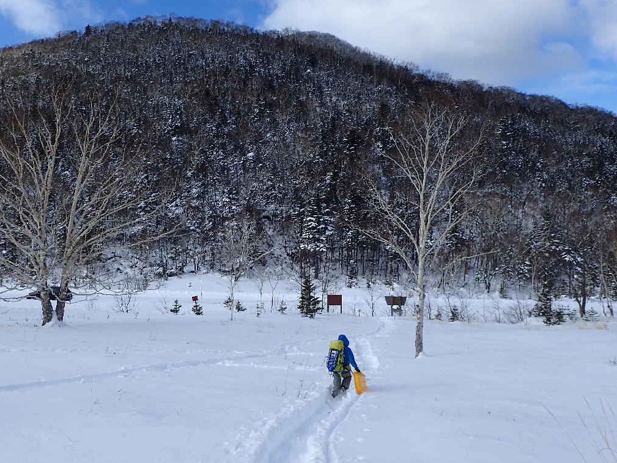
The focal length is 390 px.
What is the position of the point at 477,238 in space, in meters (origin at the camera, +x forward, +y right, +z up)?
(65.98, 27.89, -1.12)

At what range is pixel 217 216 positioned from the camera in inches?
2452

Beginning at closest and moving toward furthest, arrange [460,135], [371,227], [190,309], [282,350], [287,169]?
1. [282,350]
2. [460,135]
3. [190,309]
4. [371,227]
5. [287,169]

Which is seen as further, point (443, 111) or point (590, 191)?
point (590, 191)

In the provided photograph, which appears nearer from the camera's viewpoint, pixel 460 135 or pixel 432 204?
pixel 432 204

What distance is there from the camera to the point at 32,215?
1358 cm

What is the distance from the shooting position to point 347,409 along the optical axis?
7.29 meters

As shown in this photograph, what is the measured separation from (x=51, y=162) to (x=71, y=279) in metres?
4.32

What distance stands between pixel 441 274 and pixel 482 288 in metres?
8.75

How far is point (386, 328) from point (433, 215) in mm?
11121

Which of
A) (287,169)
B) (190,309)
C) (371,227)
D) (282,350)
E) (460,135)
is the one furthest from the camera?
(287,169)

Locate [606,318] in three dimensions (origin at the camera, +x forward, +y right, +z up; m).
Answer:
(33.84, 24.91, -7.26)

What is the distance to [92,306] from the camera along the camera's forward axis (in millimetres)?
27646

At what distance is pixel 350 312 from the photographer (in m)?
32.5

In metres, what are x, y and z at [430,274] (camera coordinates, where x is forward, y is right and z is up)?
(14.80, 4.52, -1.59)

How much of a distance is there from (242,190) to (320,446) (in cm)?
6824

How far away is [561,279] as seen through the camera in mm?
52618

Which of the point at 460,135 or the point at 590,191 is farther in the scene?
the point at 590,191

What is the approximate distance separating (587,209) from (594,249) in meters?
31.3

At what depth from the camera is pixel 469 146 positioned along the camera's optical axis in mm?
14189

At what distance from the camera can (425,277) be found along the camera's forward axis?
1507 centimetres

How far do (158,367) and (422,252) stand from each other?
28.7 ft

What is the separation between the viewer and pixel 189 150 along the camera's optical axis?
259 feet
